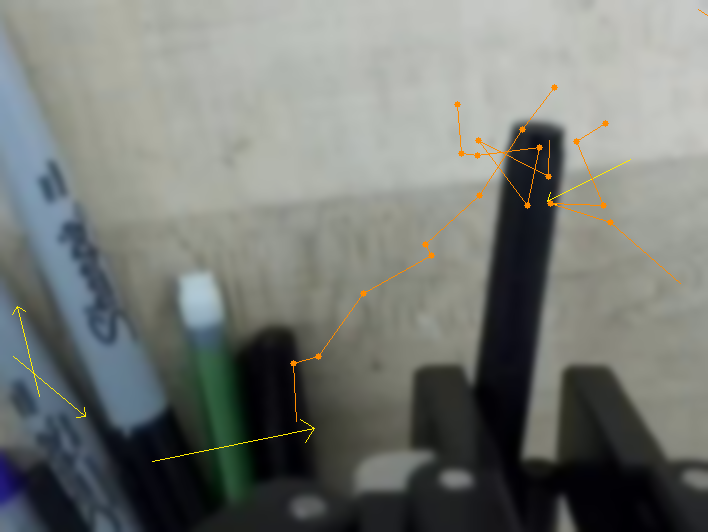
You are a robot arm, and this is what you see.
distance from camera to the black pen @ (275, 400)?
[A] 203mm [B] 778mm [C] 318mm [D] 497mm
[A]

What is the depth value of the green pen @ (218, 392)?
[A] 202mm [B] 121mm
[A]

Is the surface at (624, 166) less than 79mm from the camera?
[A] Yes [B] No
[B]

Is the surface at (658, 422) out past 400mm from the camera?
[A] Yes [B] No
[B]

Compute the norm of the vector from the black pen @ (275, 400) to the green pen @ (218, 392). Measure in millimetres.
11mm

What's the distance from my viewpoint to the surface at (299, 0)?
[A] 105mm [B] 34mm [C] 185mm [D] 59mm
[C]

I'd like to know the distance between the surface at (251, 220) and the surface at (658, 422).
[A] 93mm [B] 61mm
[A]

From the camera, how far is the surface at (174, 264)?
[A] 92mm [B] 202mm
[B]

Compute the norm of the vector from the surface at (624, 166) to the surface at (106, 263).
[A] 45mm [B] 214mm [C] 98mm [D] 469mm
[C]

